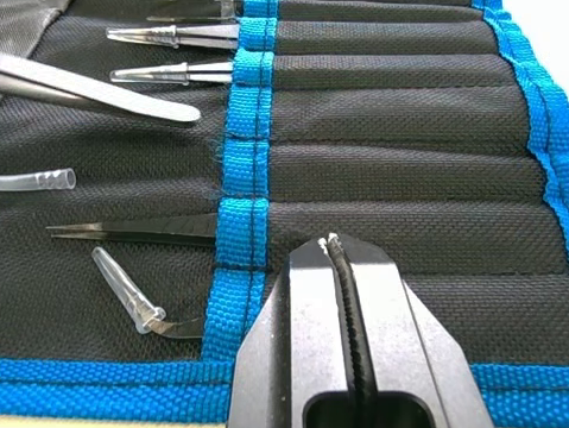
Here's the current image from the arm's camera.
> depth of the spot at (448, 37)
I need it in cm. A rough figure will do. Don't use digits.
Sixteen centimetres.
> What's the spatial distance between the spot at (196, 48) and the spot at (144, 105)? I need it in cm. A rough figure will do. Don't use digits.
Four centimetres.
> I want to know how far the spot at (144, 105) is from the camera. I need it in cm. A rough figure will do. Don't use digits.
Twelve centimetres.
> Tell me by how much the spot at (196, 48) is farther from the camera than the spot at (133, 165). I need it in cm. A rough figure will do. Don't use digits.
Three centimetres.
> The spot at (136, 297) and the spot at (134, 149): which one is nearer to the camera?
The spot at (136, 297).
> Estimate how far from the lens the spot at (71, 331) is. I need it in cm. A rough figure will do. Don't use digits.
Ten centimetres.
